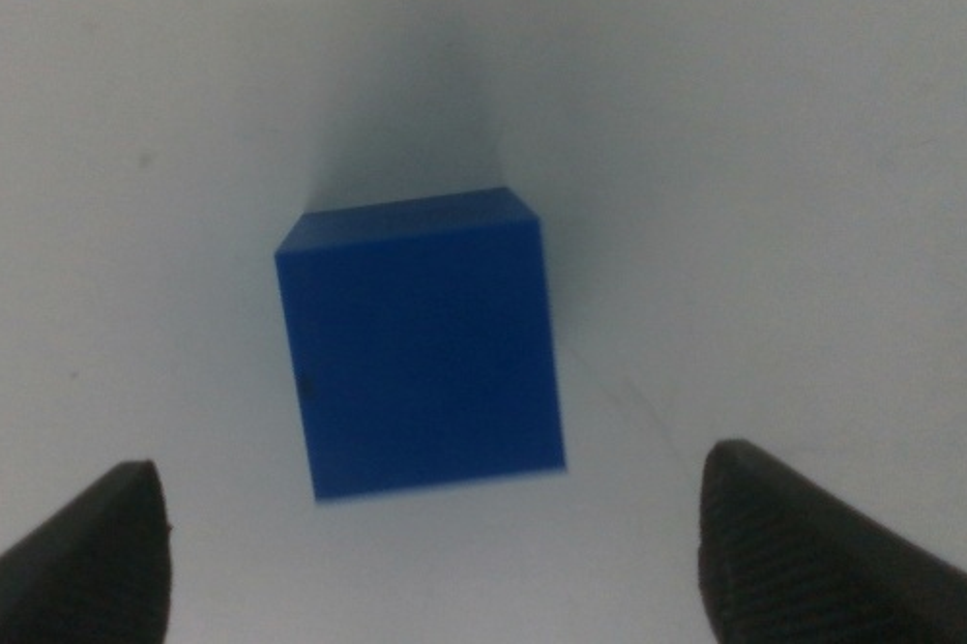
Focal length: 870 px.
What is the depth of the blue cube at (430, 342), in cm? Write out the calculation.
Physical size ≈ 4.8 cm
Endpoints: (293, 361), (550, 326)
Size in the image = √((550 − 293)² + (361 − 326)²) = 259 px
Depth = focal length × physical size ÷ size in the image = 870 × 4.8 ÷ 259 = 16.1 cm
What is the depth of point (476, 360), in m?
0.163
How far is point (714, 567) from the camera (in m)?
0.115
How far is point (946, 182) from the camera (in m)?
0.210
